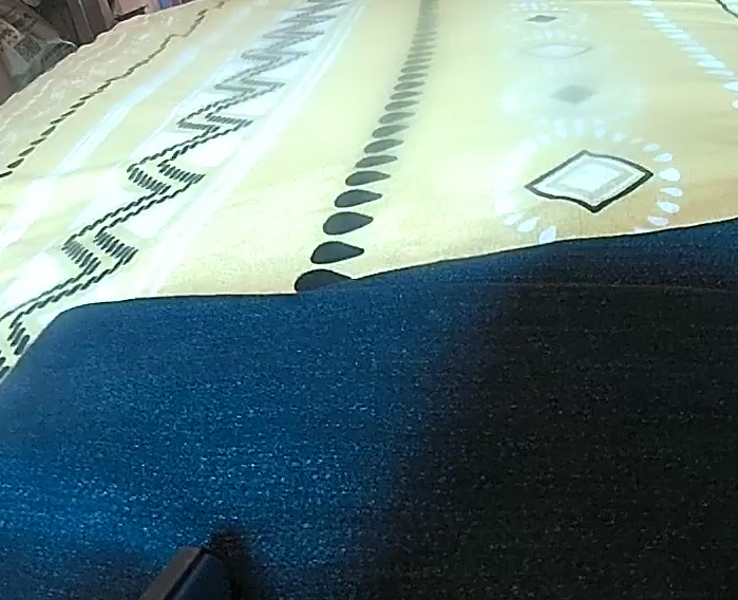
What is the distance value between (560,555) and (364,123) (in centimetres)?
28.3

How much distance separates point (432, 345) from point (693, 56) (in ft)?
1.011

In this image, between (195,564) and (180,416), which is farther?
(180,416)

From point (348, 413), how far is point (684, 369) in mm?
73

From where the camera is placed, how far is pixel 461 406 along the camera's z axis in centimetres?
13.2

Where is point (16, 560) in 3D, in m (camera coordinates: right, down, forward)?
(-0.084, 0.055, 0.125)

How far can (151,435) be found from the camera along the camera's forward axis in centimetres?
14.6

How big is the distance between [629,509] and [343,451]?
0.190ft

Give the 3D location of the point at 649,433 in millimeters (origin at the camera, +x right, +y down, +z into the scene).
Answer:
(54, 25, 115)

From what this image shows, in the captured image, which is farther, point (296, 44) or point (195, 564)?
point (296, 44)

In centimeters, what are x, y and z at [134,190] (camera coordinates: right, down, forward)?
(-13.9, -6.6, 36.1)

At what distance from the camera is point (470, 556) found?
0.342ft

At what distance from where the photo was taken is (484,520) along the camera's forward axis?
0.109 metres

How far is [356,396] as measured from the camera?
0.141 m

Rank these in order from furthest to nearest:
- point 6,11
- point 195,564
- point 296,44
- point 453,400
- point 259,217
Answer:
point 6,11 → point 296,44 → point 259,217 → point 453,400 → point 195,564

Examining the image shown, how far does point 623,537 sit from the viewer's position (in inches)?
3.93

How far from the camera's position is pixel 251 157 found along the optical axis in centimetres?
34.8

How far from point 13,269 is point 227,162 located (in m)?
0.135

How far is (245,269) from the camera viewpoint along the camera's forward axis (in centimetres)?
24.5

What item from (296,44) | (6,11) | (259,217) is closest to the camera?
(259,217)

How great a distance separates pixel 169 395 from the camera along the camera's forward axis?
0.514 feet

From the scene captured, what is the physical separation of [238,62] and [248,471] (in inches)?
20.74

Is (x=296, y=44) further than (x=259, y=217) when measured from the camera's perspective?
Yes
